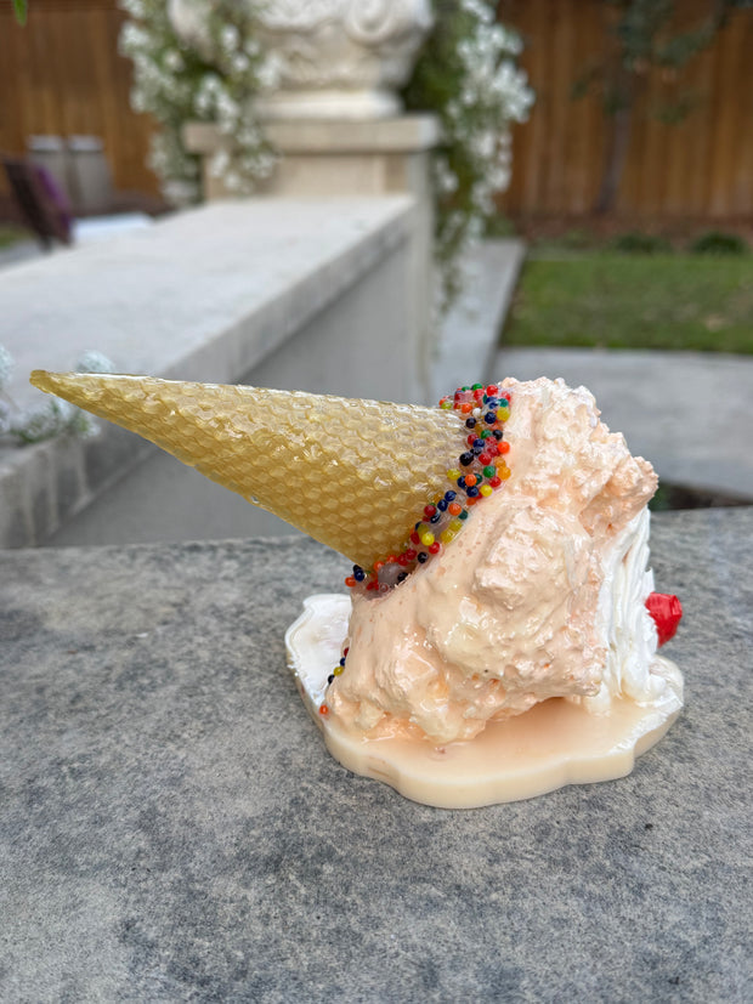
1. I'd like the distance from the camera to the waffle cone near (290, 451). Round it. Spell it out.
Fifty centimetres
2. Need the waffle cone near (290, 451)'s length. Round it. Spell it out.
Fifteen centimetres
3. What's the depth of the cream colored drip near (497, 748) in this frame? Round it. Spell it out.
Fifty centimetres
